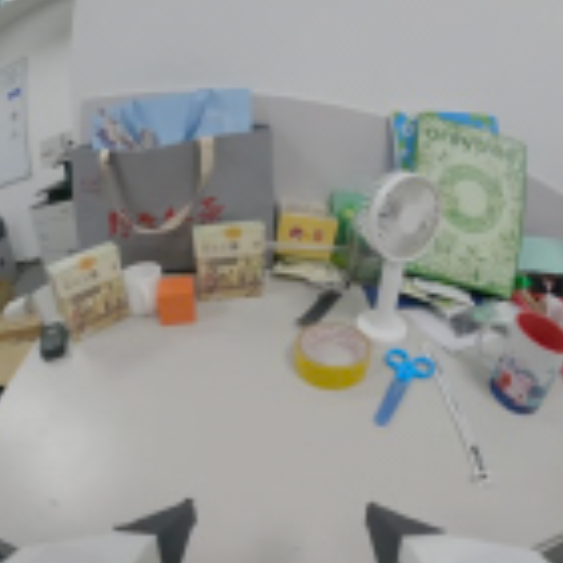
3D dist the small white fan at pixel (404, 227) to point (327, 154): 29.3 cm
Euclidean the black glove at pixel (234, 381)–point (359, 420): not in the image
estimated depth of point (82, 114): 55.0 cm
camera proximity point (516, 448) vs the orange block: point (516, 448)
white table (x, y): (166, 448)
